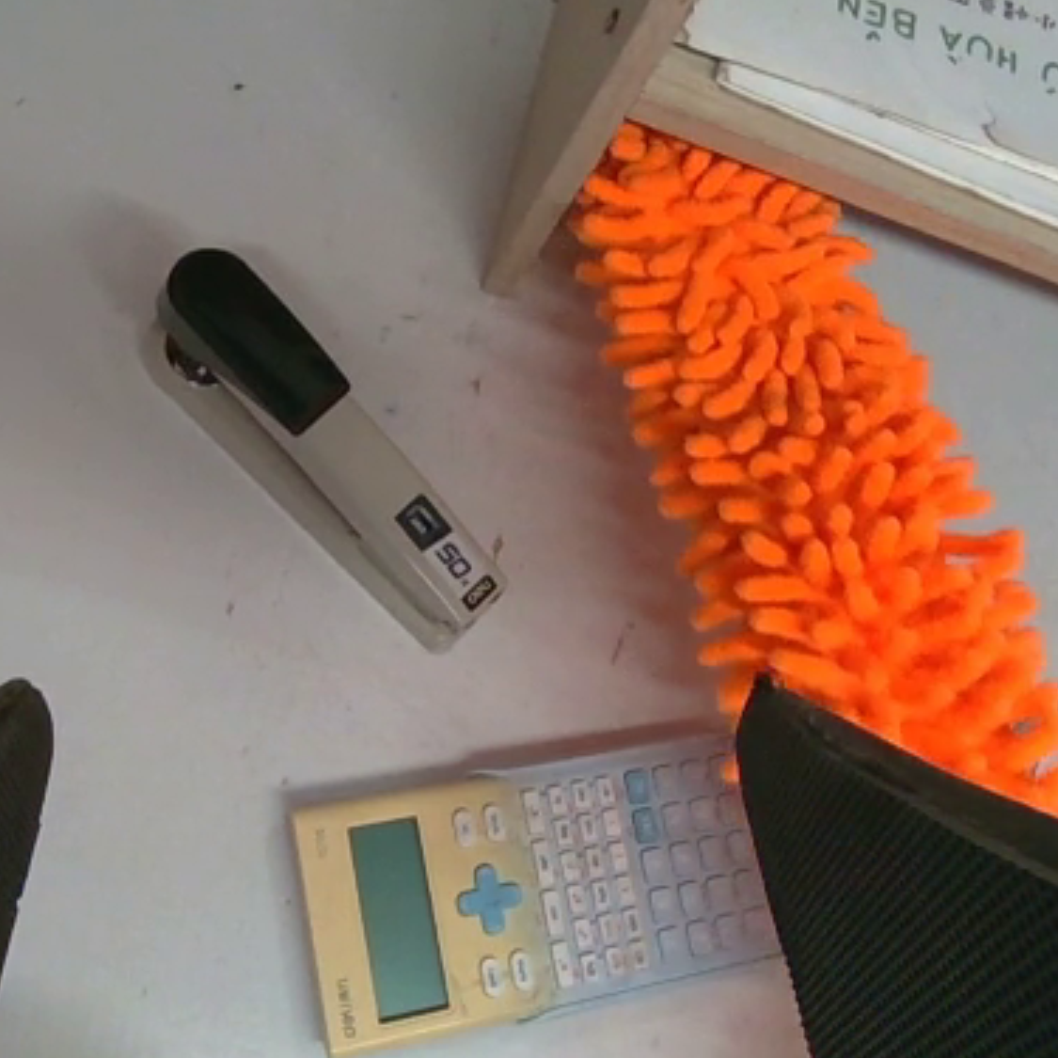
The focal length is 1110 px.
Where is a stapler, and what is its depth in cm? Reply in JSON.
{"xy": [238, 362], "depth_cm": 33.7}
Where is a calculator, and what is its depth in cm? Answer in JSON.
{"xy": [512, 892], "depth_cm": 35.4}
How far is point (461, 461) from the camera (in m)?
0.404
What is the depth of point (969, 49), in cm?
31.9
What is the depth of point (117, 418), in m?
0.380
